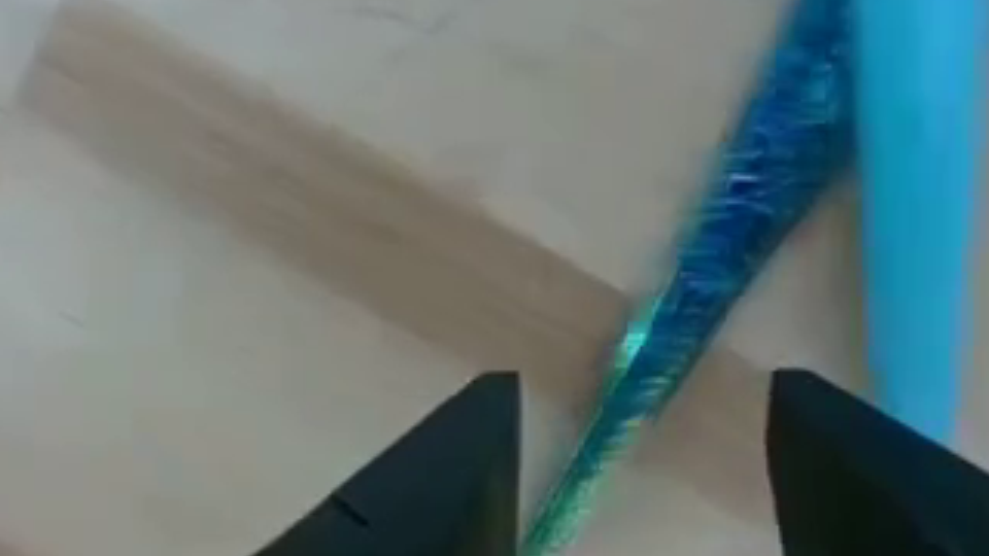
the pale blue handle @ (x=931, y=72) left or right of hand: right
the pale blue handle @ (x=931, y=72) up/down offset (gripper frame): up 4 cm
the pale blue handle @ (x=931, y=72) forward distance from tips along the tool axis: 2 cm
